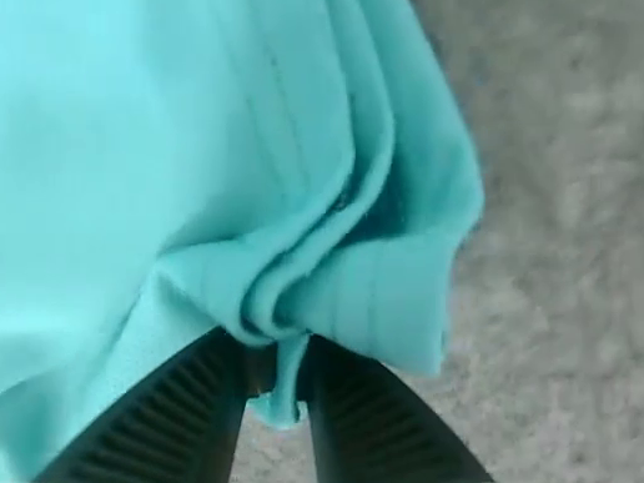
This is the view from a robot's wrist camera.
**Question:** Need depth of the spot at pixel (554, 395) from the camera. Give it in millimetres. Format: JSON
**Answer:** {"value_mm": 146}

**Question:** Need depth of the spot at pixel (114, 74) from the camera. Give it in millimetres. Format: JSON
**Answer:** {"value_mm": 106}

**Question:** Need depth of the spot at pixel (337, 172) from the camera. Give it in millimetres. Format: JSON
**Answer:** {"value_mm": 111}

**Question:** Need depth of the teal shirt seen at (157, 121) from the camera. Give it in millimetres. Format: JSON
**Answer:** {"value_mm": 110}

